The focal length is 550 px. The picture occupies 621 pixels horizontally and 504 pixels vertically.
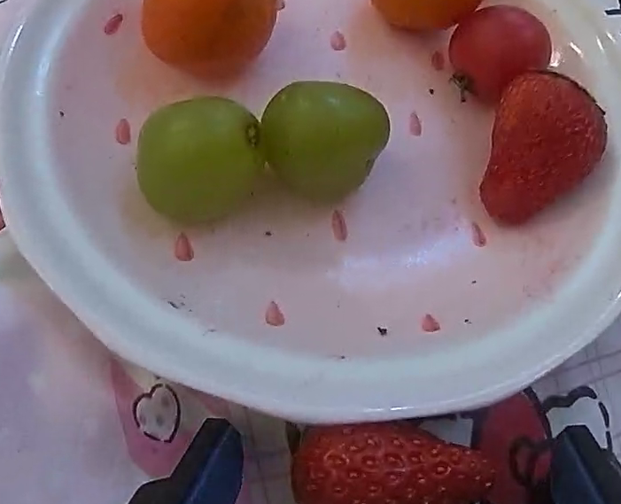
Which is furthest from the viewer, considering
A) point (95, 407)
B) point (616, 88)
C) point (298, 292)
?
point (616, 88)

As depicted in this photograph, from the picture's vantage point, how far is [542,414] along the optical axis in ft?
0.417

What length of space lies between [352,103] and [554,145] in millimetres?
57

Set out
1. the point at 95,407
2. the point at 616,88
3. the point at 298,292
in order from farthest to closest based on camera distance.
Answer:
the point at 616,88, the point at 298,292, the point at 95,407

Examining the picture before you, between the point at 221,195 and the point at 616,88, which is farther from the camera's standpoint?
the point at 616,88

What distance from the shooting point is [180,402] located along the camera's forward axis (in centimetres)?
11.8

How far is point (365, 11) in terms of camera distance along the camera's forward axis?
181mm

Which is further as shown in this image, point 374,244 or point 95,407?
point 374,244

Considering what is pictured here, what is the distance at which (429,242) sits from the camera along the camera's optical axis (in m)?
0.149

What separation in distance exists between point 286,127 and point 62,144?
6.1 cm

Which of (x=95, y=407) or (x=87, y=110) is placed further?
(x=87, y=110)

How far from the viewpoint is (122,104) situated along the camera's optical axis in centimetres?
15.2

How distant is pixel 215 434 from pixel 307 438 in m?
0.019

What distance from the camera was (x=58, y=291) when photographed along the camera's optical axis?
10.5 centimetres

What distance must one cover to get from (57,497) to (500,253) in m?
0.132

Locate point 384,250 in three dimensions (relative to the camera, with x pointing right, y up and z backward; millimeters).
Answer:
(20, 1, -147)

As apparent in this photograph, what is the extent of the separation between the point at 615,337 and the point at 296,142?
10.3 cm

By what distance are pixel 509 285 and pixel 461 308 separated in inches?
0.63

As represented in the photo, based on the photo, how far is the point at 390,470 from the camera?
98 mm

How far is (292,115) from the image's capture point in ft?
0.428

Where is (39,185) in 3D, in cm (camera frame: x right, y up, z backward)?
(-6.6, 1.7, -12.0)

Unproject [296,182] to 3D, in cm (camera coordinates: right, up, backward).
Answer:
(-0.4, 1.8, -13.7)

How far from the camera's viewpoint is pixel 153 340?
0.106m
